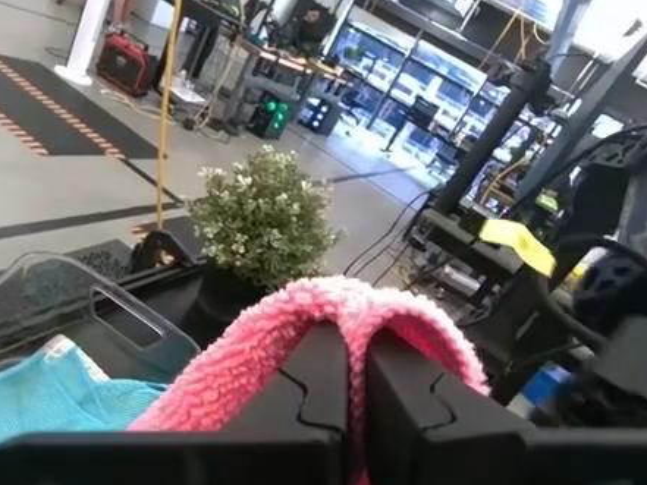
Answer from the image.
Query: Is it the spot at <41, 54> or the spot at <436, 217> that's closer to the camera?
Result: the spot at <436, 217>
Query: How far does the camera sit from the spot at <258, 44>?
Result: 4.64 m
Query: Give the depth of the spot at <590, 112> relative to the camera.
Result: 1.07 m
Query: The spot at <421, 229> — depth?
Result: 1.16 m
